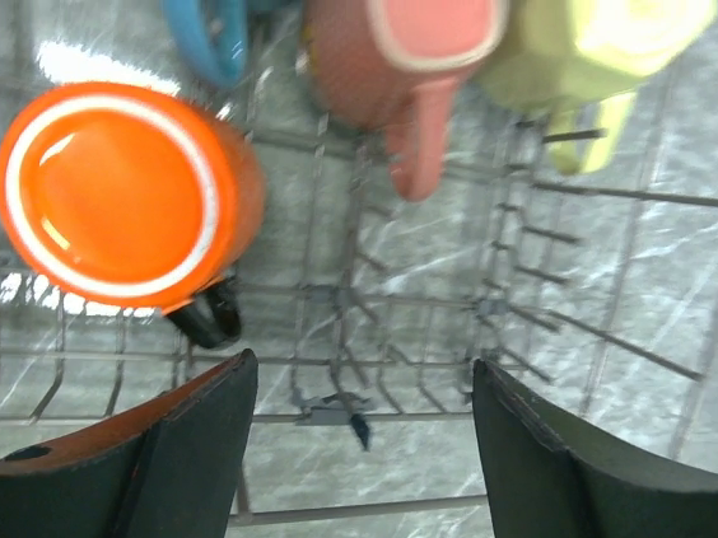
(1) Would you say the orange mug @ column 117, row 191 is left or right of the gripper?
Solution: left
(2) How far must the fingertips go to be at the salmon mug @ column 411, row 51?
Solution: about 11.1 centimetres
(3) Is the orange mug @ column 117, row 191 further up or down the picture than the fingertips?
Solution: up
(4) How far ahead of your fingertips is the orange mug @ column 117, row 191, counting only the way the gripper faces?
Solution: about 5.7 centimetres
